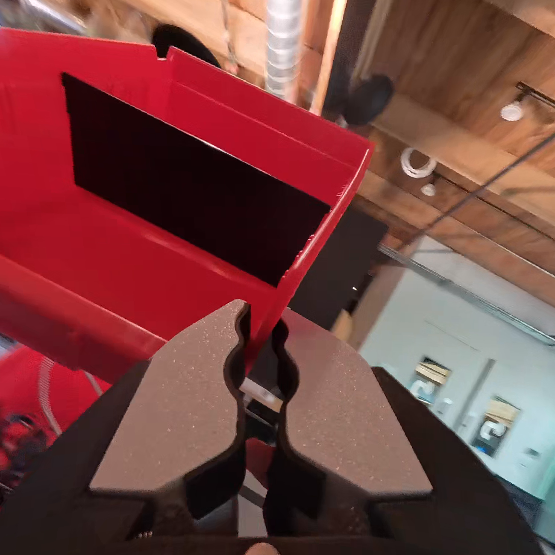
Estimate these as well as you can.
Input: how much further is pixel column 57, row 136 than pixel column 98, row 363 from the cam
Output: ~4.6 inches
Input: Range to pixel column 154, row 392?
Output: ~3.1 inches
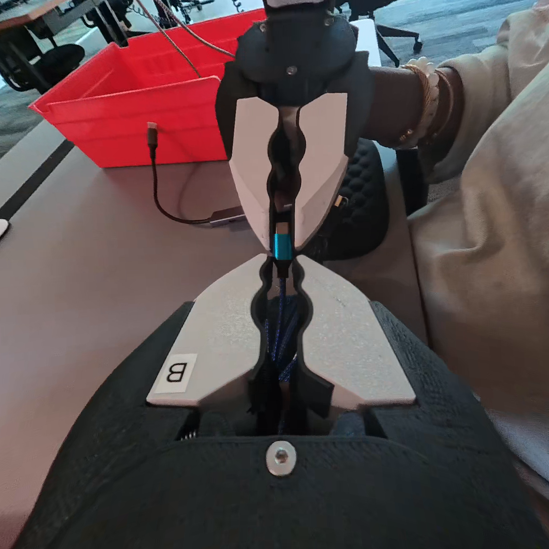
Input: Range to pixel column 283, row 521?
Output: ~1.6 inches
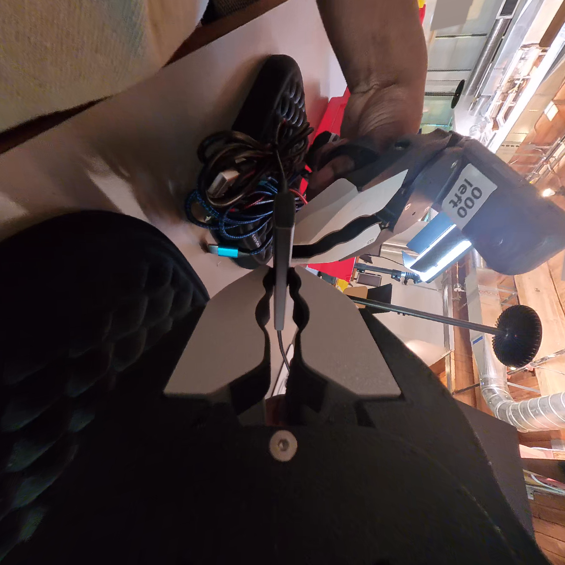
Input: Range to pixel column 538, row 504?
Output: ~107.5 inches
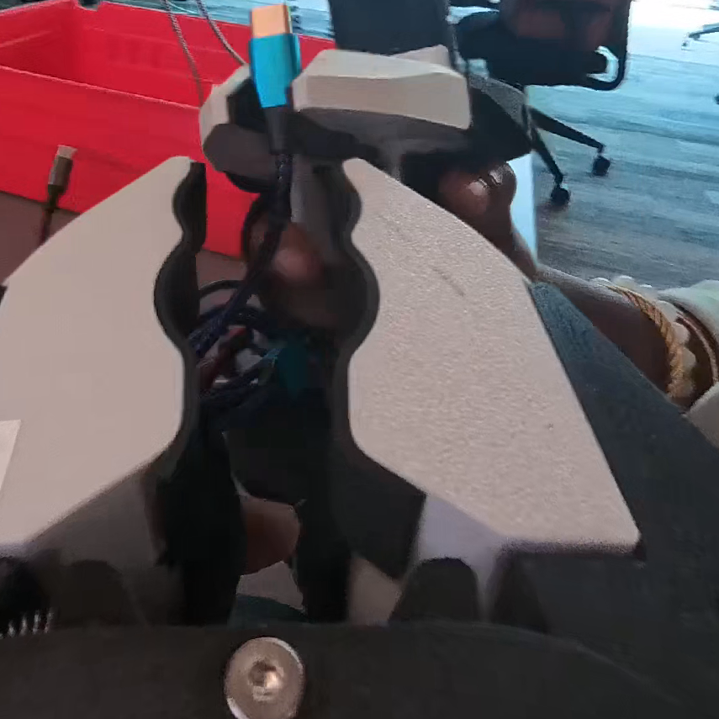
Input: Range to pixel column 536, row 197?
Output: ~88.6 inches
